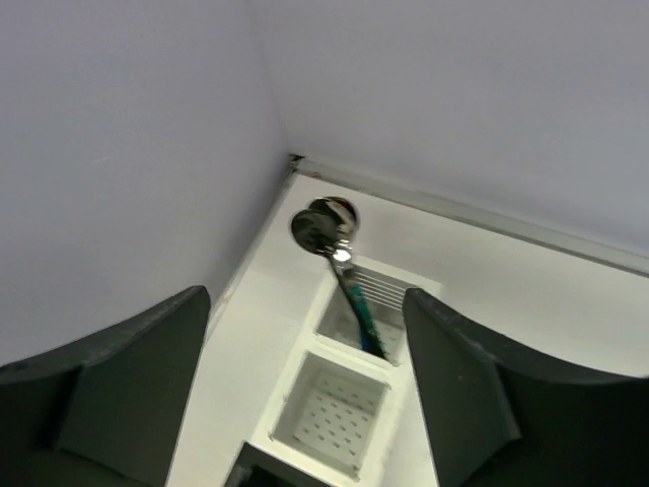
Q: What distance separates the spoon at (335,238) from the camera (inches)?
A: ~13.2 inches.
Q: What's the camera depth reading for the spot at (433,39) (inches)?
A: ~14.4 inches.
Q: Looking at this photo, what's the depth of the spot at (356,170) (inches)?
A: ~23.2 inches.
